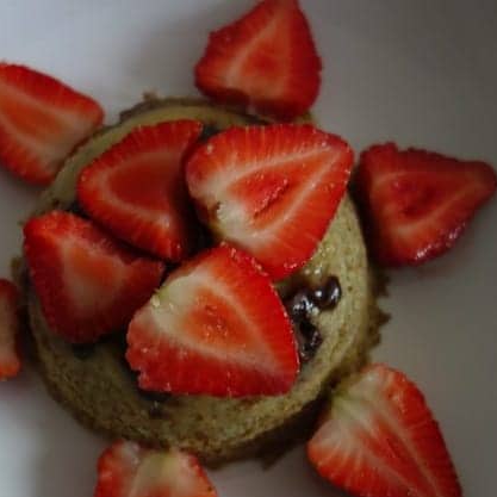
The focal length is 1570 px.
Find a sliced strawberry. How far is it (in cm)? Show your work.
Position in the image: (215, 330)
Edge pixels: (126, 334), (292, 328)
Size in the image = sqrt((292 - 126)**2 + (334 - 328)**2) = 166 px
Real size ~ 3.6 cm
Depth = focal length * real size / size in the image = 1570 * 3.6 / 166 = 34.0 cm
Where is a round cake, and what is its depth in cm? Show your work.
Position in the image: (215, 416)
Edge pixels: (32, 334), (383, 320)
Size in the image = sqrt((383 - 32)**2 + (334 - 320)**2) = 351 px
Real size ~ 8.3 cm
Depth = focal length * real size / size in the image = 1570 * 8.3 / 351 = 37.1 cm
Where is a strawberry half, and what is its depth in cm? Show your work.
Position in the image: (271, 190)
Edge pixels: (188, 186), (345, 192)
Size in the image = sqrt((345 - 188)**2 + (192 - 186)**2) = 157 px
Real size ~ 3.5 cm
Depth = focal length * real size / size in the image = 1570 * 3.5 / 157 = 35.0 cm
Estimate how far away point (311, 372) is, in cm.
36.8
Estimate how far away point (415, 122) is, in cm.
38.9
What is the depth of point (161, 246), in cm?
35.1
